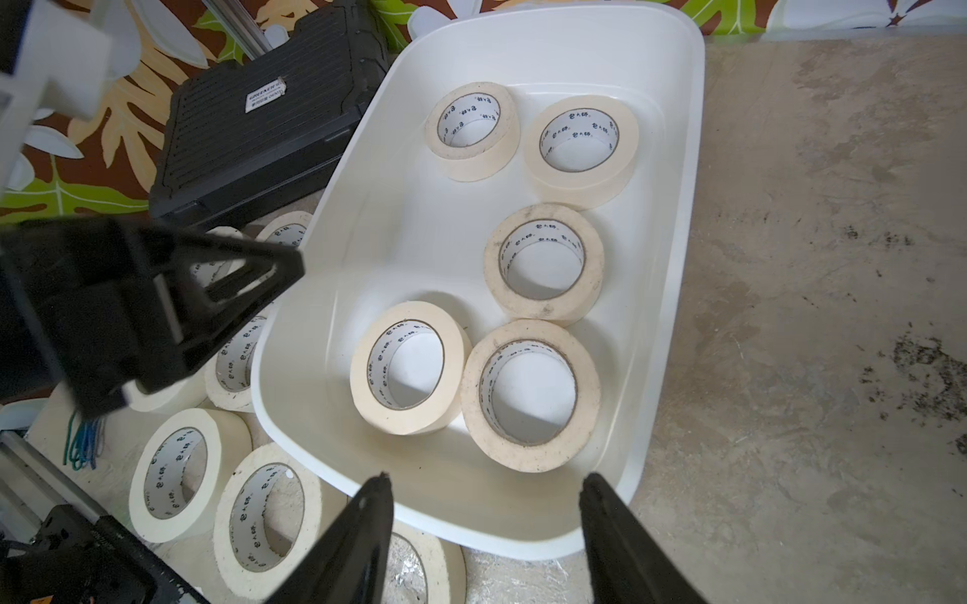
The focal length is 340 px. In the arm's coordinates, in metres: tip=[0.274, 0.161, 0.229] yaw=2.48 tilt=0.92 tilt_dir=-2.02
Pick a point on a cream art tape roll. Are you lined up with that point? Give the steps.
Cream art tape roll: pixel (169, 517)
Where the gripper would land if lowered vertically: (549, 478)
Offset right in the picture ≈ -0.380 m
Offset up in the picture ≈ -0.041 m
Picture right, in the arm's axes = (cos(yaw), sin(yaw)) = (cos(2.48), sin(2.48)) = (-0.789, 0.614)
Picture up, in the arm's axes = (-sin(yaw), cos(yaw)) = (-0.614, -0.789)
Move = offset right × picture right + offset up × picture up = -0.380 × (-0.789, 0.614) + (-0.041) × (-0.614, -0.789) = (0.325, -0.201) m
Target = tip + move = (0.274, 0.161) + (0.325, -0.201) = (0.599, -0.040) m
Distance to move = √(0.325² + (-0.201)²) = 0.382 m
Lined up (within 0.02 m)? 0.382 ≥ 0.02, so no
